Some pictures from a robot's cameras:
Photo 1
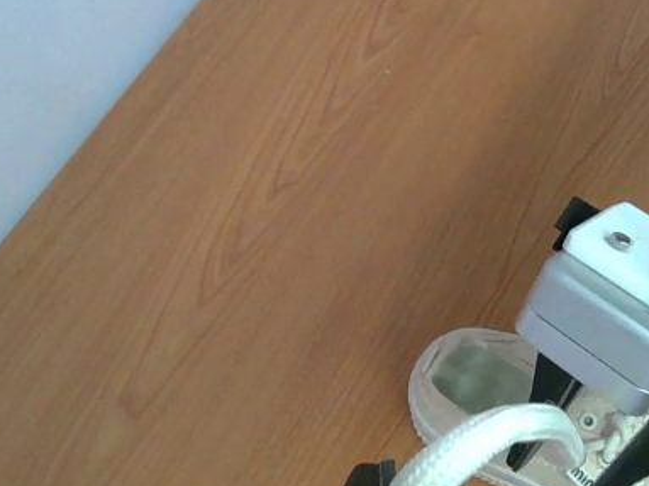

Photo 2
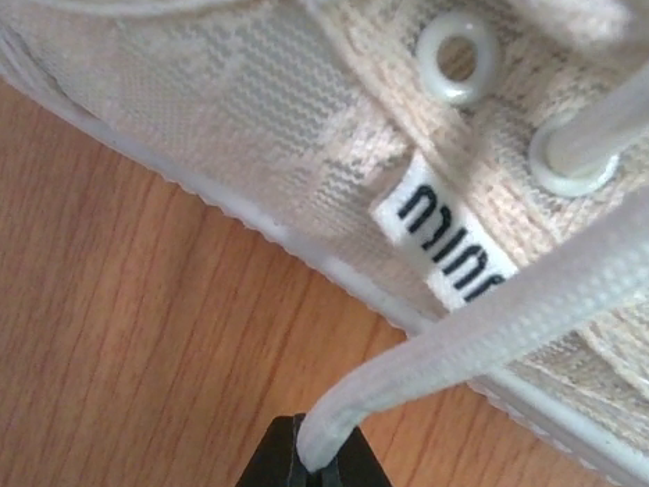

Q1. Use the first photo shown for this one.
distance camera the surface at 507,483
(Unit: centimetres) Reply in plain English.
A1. Roughly 35.1 cm from the viewpoint.

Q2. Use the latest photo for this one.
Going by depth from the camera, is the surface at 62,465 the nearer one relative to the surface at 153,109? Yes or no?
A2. No.

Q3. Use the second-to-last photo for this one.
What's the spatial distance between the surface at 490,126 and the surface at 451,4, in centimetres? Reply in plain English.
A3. Looks like 13.1 cm.

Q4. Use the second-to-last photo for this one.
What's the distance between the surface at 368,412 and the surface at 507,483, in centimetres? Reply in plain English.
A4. It's about 10.1 cm.

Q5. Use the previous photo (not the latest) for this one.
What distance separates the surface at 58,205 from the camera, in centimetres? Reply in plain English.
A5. Close to 57.6 cm.

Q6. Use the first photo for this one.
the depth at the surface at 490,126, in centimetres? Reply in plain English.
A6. That's 48.6 cm.

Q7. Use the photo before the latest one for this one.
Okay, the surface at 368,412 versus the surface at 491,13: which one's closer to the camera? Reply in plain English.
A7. The surface at 368,412 is closer.

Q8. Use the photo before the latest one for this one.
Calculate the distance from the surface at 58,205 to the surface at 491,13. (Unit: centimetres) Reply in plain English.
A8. About 39.0 cm.

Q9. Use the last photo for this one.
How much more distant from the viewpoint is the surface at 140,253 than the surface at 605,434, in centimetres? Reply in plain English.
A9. My estimate is 5.2 cm.

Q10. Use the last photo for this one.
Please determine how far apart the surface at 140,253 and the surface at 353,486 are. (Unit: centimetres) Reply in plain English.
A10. 8.0 cm or so.

